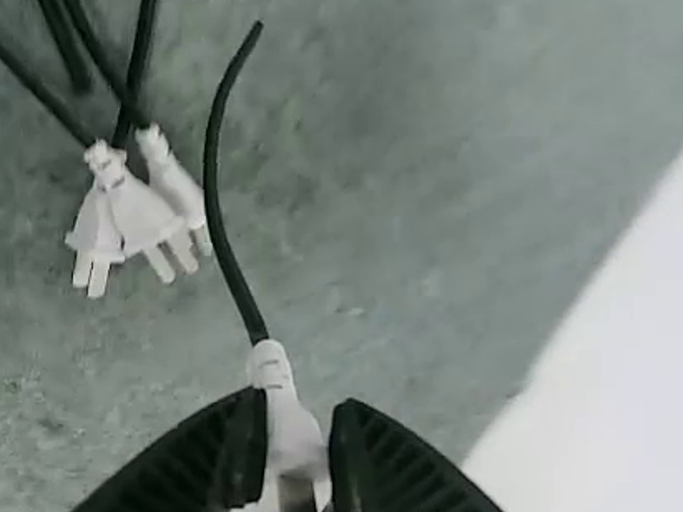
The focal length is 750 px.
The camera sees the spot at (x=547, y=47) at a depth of 0.397 metres.
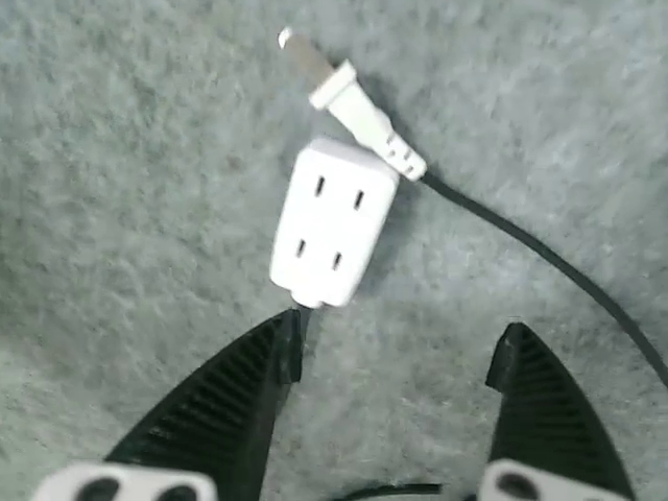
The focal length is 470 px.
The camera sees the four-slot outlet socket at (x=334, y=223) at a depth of 0.147 metres.
